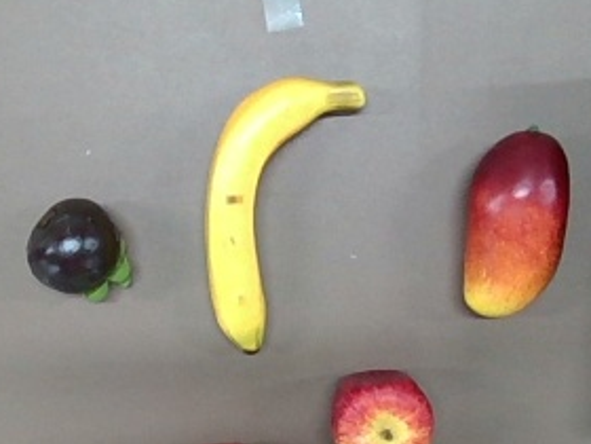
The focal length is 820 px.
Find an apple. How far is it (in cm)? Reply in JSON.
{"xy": [380, 421], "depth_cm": 52.3}
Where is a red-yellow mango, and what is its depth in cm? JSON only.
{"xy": [513, 223], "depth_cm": 50.7}
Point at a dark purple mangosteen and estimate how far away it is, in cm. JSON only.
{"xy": [79, 248], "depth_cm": 51.9}
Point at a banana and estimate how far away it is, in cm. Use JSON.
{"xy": [248, 204], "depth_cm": 53.0}
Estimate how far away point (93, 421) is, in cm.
59.1
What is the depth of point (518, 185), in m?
0.50
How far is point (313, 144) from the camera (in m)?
0.56
